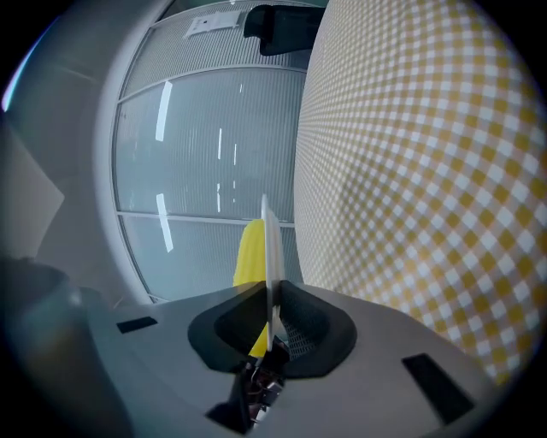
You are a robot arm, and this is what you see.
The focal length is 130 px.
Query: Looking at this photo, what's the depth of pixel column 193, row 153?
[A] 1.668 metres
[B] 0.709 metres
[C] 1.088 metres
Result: [B]
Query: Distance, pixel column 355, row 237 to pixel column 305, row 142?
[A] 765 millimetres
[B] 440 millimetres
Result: [B]
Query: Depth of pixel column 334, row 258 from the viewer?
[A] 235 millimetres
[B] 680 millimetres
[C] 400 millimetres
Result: [A]
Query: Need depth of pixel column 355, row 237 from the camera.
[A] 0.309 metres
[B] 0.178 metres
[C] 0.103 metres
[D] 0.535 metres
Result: [B]
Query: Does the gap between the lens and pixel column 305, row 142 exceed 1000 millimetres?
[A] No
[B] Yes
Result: [A]
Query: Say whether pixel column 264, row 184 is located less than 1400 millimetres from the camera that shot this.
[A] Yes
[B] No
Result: [A]
